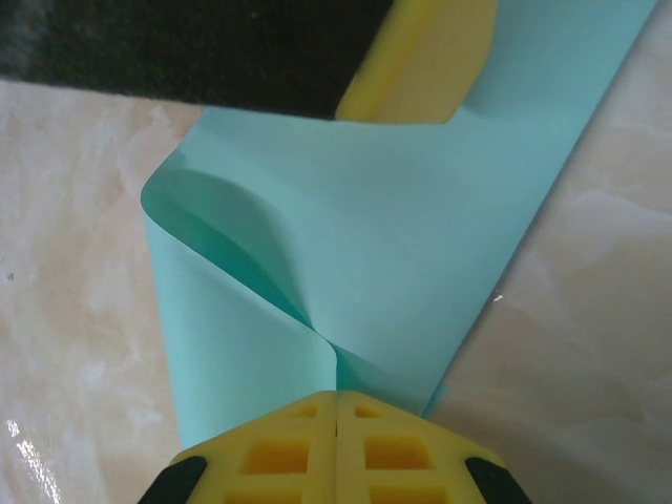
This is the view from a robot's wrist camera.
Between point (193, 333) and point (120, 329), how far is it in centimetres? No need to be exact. 3 centimetres
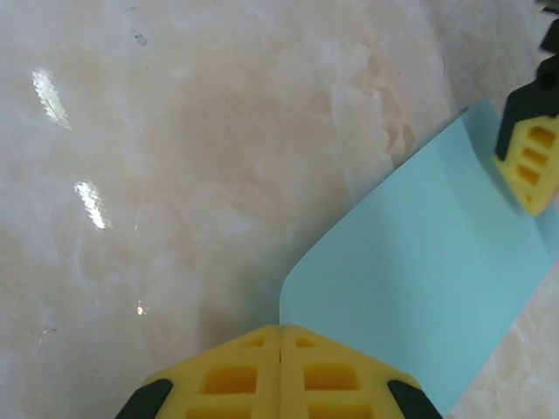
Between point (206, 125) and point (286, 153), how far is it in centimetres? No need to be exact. 3 centimetres
